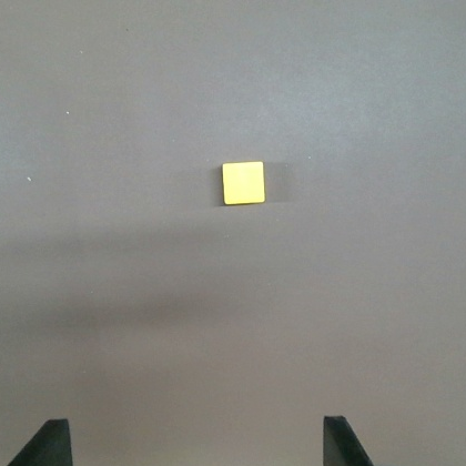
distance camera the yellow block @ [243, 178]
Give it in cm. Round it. 52
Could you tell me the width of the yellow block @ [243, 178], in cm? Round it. 5
